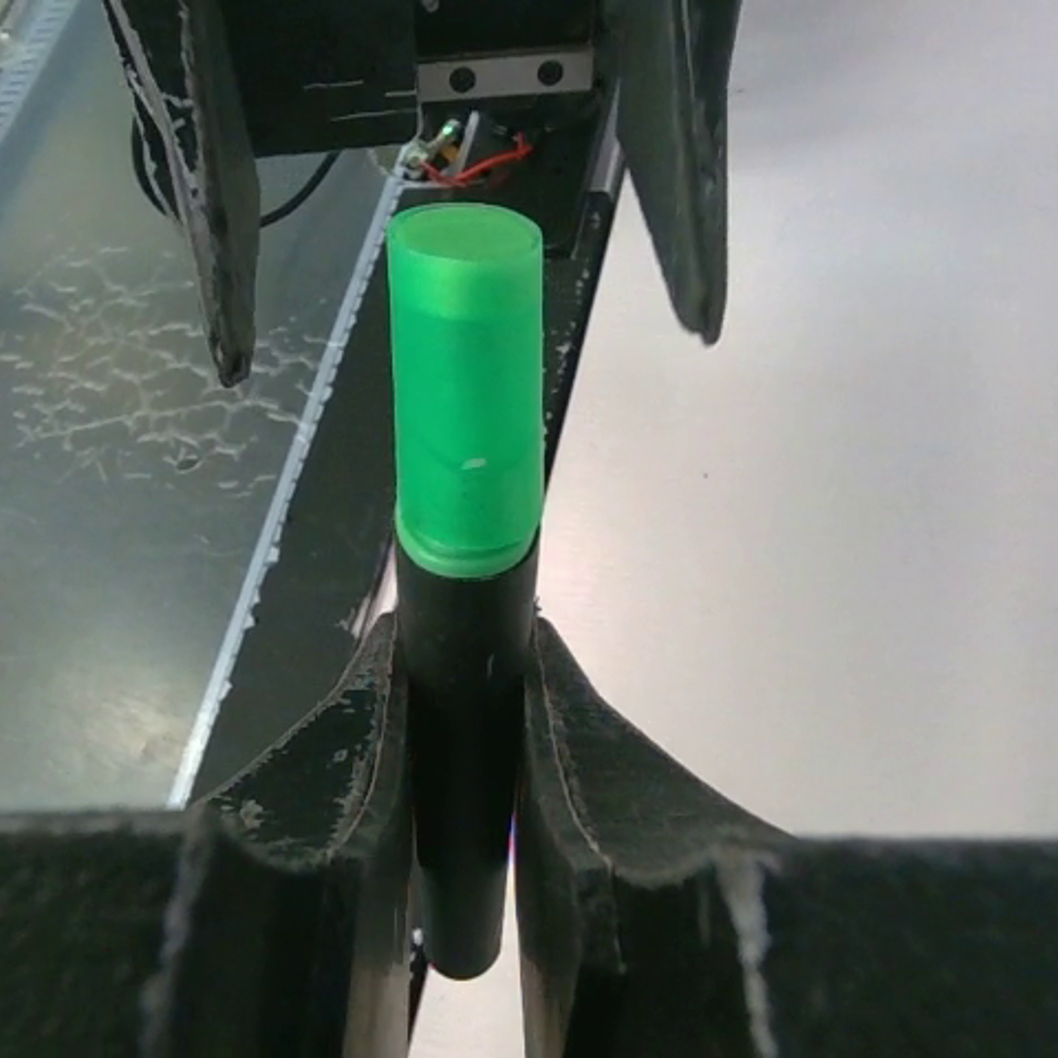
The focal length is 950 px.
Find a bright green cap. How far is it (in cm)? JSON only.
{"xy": [461, 247], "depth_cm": 8.7}
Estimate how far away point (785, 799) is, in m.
0.334
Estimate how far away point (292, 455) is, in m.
0.466
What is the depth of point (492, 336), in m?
0.088
